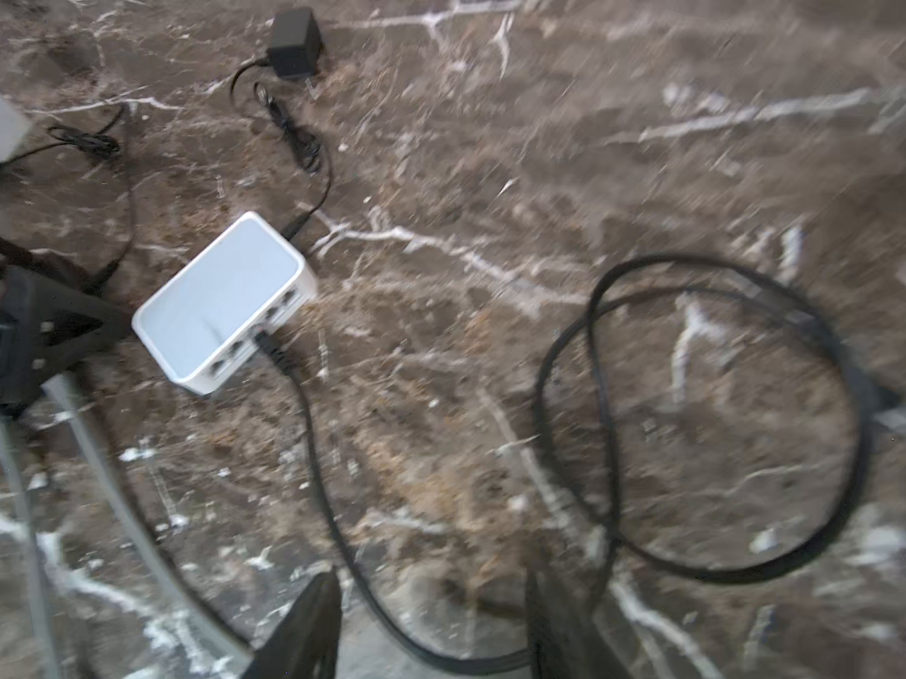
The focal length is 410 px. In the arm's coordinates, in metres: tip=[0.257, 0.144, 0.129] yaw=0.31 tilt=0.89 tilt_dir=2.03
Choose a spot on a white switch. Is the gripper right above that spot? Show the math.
White switch: at (225, 300)
Going straight down, the gripper lands at: (474, 566)
Error right in the picture ≈ -0.148 m
Error up in the picture ≈ 0.143 m
Picture right, in the arm's axes = (cos(yaw), sin(yaw)) = (cos(0.31), sin(0.31)) = (0.952, 0.305)
Picture up, in the arm's axes = (-sin(yaw), cos(yaw)) = (-0.305, 0.952)
Move = error right × picture right + error up × picture up = -0.148 × (0.952, 0.305) + 0.143 × (-0.305, 0.952) = (-0.185, 0.091) m
Target = tip + move = (0.257, 0.144) + (-0.185, 0.091) = (0.072, 0.235) m
Length of the move = √((-0.185)² + 0.091²) = 0.206 m
Lined up (within 0.02 m)? 0.206 ≥ 0.02, so no
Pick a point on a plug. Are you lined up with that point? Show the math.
Plug: at (266, 342)
Going straight down, the gripper lands at: (474, 566)
Error right in the picture ≈ -0.120 m
Error up in the picture ≈ 0.116 m
Picture right, in the arm's axes = (cos(yaw), sin(yaw)) = (cos(0.31), sin(0.31)) = (0.952, 0.305)
Picture up, in the arm's axes = (-sin(yaw), cos(yaw)) = (-0.305, 0.952)
Move = error right × picture right + error up × picture up = -0.120 × (0.952, 0.305) + 0.116 × (-0.305, 0.952) = (-0.150, 0.074) m
Target = tip + move = (0.257, 0.144) + (-0.150, 0.074) = (0.107, 0.218) m
Length of the move = √((-0.150)² + 0.074²) = 0.167 m
Lined up (within 0.02 m)? 0.167 ≥ 0.02, so no
